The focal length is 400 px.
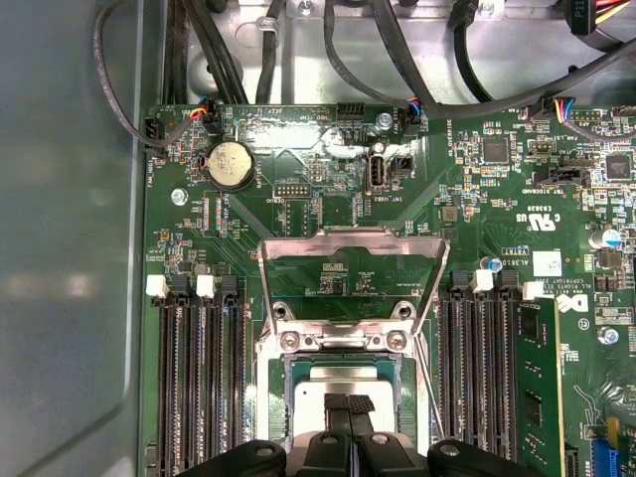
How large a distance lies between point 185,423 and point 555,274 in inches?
7.04

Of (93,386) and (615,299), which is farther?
(615,299)

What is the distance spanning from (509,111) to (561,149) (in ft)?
0.10

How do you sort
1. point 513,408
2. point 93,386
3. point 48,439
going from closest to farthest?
1. point 48,439
2. point 93,386
3. point 513,408

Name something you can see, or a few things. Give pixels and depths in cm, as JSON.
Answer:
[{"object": "green RAM stick", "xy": [542, 389], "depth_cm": 15.2}, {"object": "coin battery", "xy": [230, 162], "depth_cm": 17.5}, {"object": "cover", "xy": [348, 239], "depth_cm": 12.1}]

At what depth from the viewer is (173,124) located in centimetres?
18.3

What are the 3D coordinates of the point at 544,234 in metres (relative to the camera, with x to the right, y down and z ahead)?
(0.105, -0.005, 0.180)

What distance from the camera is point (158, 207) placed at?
0.18 metres

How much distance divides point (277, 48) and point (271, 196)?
0.08m

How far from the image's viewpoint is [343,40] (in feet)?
0.66

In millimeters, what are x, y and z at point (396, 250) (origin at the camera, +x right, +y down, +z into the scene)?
(26, 2, 127)

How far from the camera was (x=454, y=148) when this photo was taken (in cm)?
18.3

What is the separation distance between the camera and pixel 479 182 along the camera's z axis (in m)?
0.18

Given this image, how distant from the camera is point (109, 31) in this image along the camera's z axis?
153 mm

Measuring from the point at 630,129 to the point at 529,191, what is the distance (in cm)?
5.8

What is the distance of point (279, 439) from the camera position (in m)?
0.17

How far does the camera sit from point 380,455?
94mm

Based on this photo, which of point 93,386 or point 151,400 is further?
point 151,400
